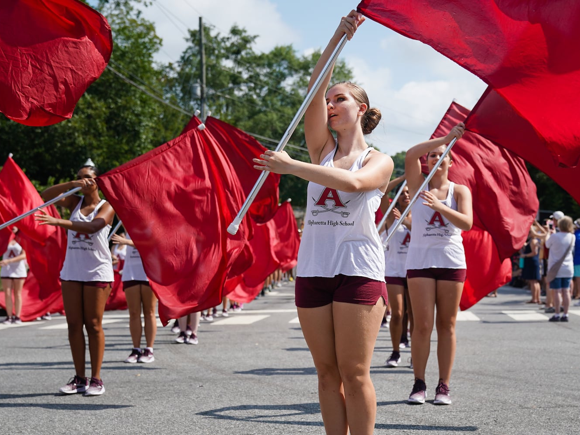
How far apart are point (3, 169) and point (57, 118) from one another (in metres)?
7.73

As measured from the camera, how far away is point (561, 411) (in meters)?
6.02

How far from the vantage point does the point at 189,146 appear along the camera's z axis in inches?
321

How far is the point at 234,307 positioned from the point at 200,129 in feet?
40.1

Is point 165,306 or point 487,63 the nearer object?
point 487,63

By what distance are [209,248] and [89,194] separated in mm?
1281

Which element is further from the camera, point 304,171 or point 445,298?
point 445,298

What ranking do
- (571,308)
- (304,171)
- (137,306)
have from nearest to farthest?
(304,171), (137,306), (571,308)

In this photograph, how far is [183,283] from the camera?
736 cm

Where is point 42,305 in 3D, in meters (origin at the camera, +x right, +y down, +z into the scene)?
(-4.87, 1.73, 14.85)

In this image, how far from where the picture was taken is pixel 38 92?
5151 mm

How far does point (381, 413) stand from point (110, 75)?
34470 millimetres

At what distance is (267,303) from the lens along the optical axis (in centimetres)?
2209

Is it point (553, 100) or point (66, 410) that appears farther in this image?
point (66, 410)

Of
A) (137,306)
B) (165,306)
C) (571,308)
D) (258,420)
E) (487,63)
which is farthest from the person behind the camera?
(571,308)

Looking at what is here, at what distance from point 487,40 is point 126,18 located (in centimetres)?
4014

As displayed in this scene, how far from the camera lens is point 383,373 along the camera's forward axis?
8.19 metres

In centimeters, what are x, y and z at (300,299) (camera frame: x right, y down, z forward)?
(6, 44, 399)

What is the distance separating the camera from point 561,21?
477cm

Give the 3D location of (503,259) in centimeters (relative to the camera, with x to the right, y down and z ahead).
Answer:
(239, 47, 835)

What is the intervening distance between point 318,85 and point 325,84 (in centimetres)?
10

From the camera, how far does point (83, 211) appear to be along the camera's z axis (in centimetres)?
730

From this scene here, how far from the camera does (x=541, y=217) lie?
62.7m
